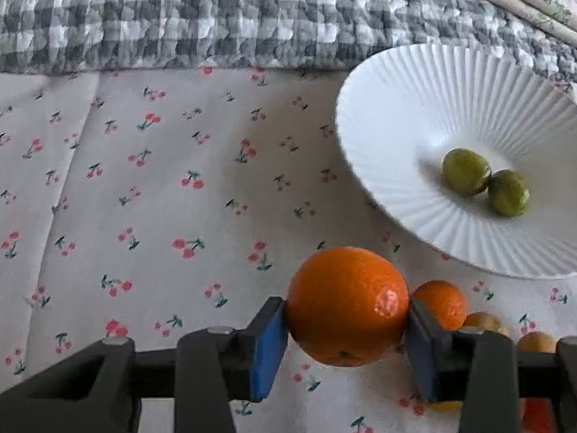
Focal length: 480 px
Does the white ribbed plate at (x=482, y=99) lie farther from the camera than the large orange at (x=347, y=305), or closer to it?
farther
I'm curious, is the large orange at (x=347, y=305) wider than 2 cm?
Yes
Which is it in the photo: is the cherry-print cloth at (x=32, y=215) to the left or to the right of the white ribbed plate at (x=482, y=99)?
left
